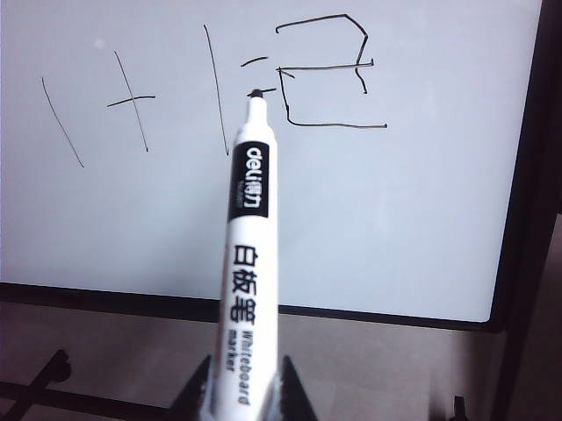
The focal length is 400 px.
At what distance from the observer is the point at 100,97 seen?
0.42 m

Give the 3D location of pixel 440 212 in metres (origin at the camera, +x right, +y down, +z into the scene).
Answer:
(0.156, 0.003, 0.404)

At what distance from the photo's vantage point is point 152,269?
568mm

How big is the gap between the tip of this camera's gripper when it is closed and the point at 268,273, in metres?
0.02

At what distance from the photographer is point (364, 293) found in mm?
494

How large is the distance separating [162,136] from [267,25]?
168 millimetres

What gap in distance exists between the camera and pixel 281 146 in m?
0.40

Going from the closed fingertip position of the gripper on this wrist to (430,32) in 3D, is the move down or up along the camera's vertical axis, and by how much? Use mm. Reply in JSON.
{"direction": "up", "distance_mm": 175}

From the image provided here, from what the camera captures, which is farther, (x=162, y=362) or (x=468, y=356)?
(x=162, y=362)

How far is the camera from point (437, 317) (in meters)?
0.49

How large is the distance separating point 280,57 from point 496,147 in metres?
0.21

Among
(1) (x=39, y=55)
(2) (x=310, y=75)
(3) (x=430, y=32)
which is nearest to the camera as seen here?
(3) (x=430, y=32)

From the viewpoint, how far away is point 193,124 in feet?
1.35

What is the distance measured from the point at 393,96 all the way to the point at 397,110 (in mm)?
13

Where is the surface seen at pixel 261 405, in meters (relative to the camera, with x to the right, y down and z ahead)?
(-0.005, 0.041, 0.083)

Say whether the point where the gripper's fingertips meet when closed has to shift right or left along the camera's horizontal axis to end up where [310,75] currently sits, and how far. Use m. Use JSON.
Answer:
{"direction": "right", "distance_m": 0.031}

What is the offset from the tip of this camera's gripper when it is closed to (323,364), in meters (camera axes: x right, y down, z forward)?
(0.129, 0.462, 1.191)

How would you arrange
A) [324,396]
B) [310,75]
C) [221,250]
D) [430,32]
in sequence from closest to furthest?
[430,32] < [310,75] < [221,250] < [324,396]

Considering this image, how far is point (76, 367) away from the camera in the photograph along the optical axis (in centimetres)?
144.2

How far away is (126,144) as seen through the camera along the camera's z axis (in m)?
0.45

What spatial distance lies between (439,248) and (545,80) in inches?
7.47

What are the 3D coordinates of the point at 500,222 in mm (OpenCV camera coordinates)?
(211, 13, 396)

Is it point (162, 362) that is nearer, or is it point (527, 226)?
point (527, 226)

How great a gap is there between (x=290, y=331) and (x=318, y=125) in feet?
3.81

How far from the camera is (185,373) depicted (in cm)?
134.6

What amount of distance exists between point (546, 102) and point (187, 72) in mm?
310

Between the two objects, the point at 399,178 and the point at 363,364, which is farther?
the point at 363,364
